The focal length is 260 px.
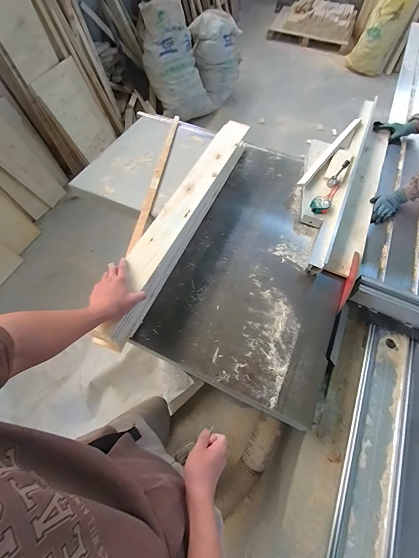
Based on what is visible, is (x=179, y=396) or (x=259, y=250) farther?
(x=179, y=396)

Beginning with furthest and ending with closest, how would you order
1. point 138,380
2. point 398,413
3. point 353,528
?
1. point 138,380
2. point 398,413
3. point 353,528

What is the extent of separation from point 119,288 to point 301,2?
2.648 m

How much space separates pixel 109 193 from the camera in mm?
864

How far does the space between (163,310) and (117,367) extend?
1.659ft

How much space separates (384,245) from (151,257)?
78.9cm

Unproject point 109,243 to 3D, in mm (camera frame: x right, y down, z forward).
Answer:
(-546, -194, 1441)

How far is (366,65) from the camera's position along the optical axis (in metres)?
2.115

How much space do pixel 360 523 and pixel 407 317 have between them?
541mm

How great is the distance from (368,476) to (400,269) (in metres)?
0.614

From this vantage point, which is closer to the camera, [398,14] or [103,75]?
[103,75]

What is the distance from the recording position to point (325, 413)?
0.786 metres

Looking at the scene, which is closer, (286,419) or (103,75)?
(286,419)

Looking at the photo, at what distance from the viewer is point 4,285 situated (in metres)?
1.149

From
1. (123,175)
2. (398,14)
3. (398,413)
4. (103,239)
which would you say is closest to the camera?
(398,413)

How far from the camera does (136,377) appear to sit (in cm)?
113.8

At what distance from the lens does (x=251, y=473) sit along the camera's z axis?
969mm

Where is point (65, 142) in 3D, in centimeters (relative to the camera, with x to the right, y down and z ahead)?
(-63.5, -60.2, 115.8)

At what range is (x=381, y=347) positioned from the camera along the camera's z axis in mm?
831

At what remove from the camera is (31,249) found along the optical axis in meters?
1.226

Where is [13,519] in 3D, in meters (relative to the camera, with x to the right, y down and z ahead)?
(-0.145, 0.178, 0.195)

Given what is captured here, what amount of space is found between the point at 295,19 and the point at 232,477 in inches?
117.78

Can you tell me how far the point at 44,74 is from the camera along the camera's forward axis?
2.865 feet
